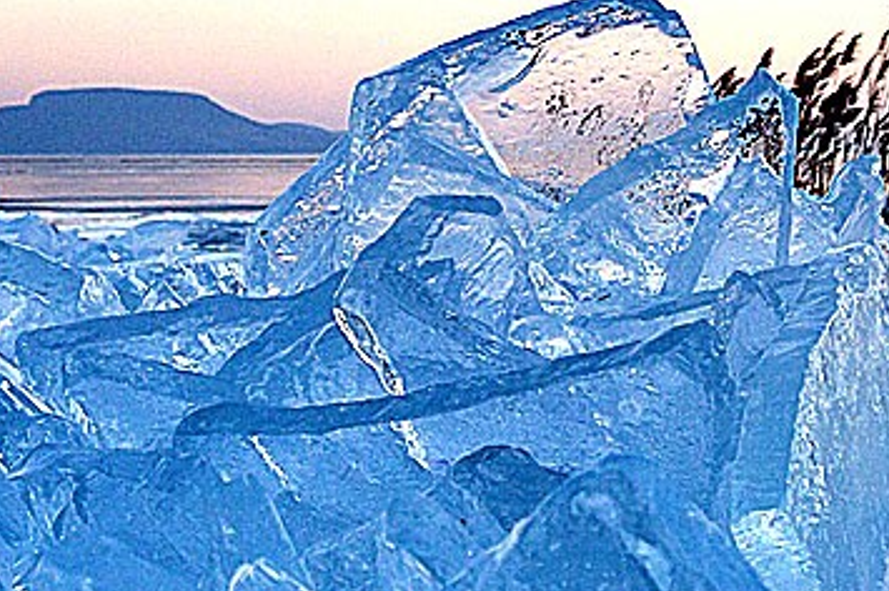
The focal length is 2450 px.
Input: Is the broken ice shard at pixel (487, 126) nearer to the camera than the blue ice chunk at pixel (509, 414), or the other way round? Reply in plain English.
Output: Should be the blue ice chunk.
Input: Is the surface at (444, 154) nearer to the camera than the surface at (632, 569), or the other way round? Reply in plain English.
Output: Should be the surface at (632, 569).
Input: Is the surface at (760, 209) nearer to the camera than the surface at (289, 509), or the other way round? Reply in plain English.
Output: Should be the surface at (289, 509).
